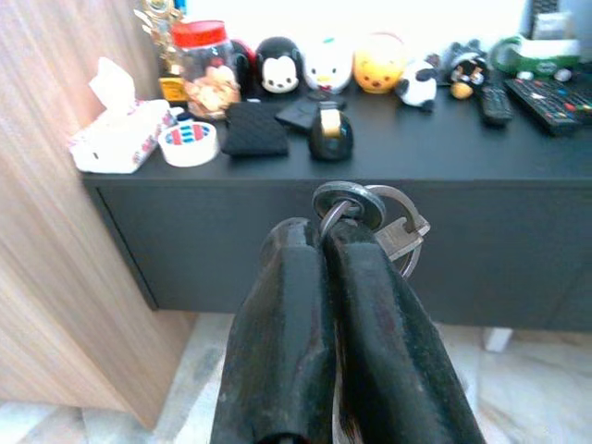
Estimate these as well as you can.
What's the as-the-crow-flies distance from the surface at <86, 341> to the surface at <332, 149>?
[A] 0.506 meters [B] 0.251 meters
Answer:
A
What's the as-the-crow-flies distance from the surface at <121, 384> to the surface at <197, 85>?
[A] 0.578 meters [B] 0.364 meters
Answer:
A
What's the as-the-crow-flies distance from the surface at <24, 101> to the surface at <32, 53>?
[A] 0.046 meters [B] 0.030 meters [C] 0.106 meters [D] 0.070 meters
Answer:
D
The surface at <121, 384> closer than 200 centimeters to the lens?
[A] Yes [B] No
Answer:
A
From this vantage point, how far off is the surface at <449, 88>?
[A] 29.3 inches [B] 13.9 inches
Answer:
A
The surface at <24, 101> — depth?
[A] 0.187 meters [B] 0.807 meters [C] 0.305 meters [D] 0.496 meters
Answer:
D
